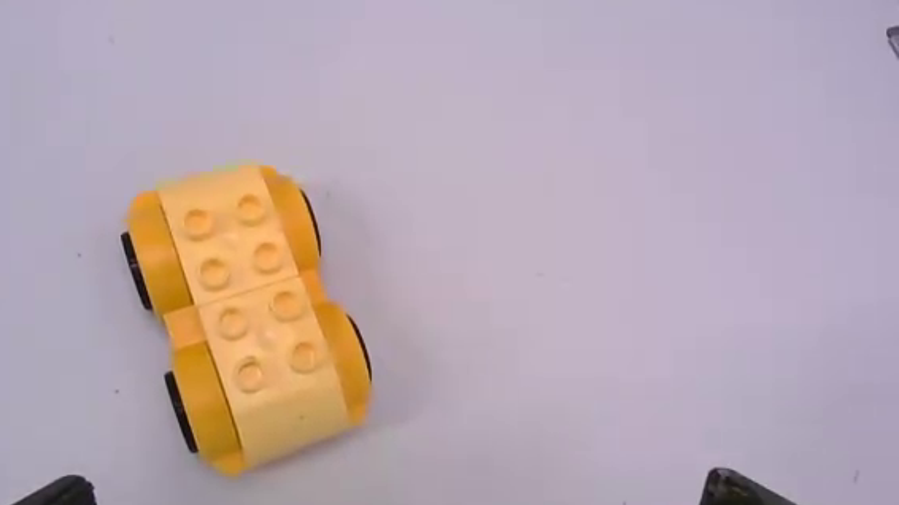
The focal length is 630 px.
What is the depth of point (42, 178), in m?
0.217
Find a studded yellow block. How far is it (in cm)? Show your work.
Position in the image: (269, 377)
Edge pixels: (192, 176), (296, 450)
Apparent size = √((296 - 192)² + (450 - 176)²) = 293 px
True size ≈ 9.0 cm
Depth = focal length × true size / apparent size = 630 × 9.0 / 293 = 19.4 cm
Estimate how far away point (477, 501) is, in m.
0.221
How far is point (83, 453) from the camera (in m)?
0.195
